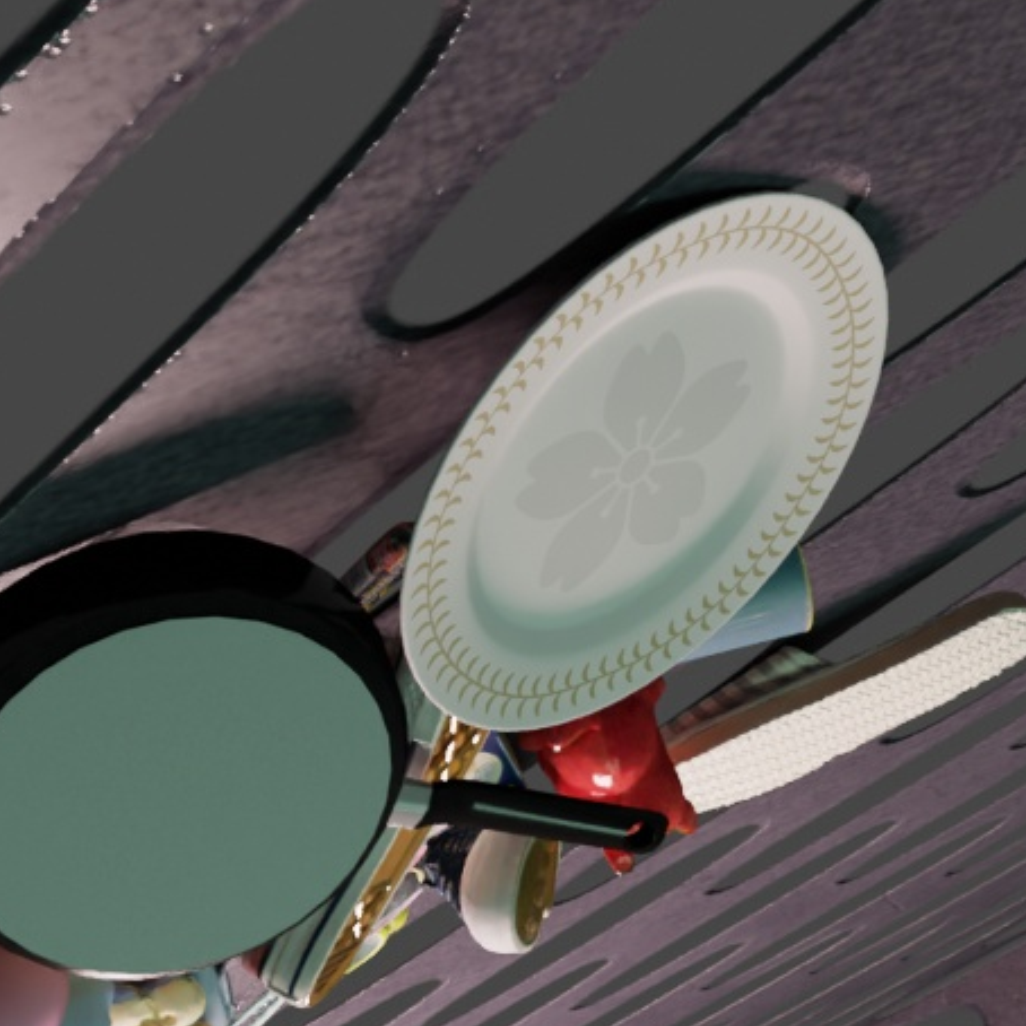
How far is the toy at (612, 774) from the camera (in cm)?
114.4
